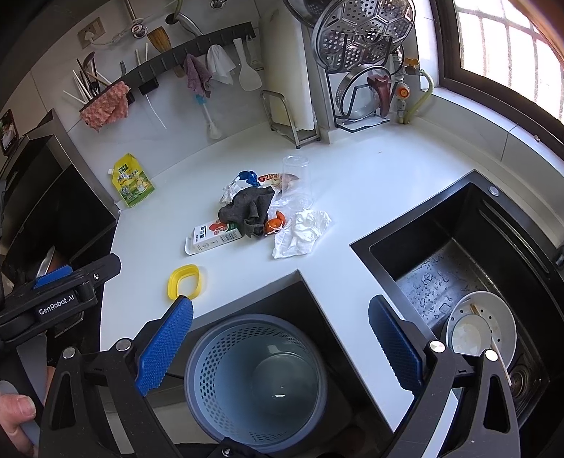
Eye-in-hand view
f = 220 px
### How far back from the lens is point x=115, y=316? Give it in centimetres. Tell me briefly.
Seen from the camera, point x=115, y=316 lies at a depth of 37.0 cm.

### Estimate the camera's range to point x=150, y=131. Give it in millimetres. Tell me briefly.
The distance from the camera to point x=150, y=131 is 601 mm.

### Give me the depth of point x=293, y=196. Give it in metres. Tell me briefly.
Measured from the camera, point x=293, y=196 is 0.442 m away.

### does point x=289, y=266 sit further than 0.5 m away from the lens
No

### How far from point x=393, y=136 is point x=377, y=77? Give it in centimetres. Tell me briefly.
Point x=377, y=77 and point x=393, y=136 are 22.6 cm apart.

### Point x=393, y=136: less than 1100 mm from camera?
Yes

